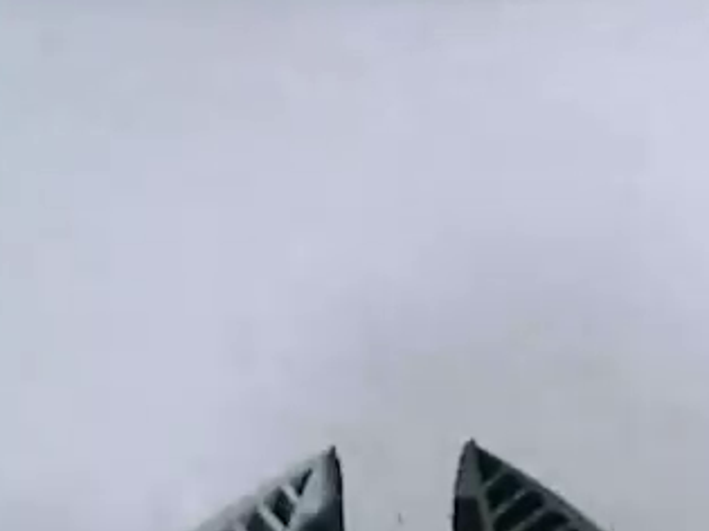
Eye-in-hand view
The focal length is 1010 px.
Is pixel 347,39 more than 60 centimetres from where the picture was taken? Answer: No.
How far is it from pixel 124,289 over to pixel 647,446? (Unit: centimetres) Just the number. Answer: 15.2
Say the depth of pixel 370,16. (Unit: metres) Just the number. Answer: 0.375
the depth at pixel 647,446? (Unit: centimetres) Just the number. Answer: 25.9
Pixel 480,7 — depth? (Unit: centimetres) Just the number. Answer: 38.1
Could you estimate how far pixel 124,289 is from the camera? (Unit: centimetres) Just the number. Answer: 29.7
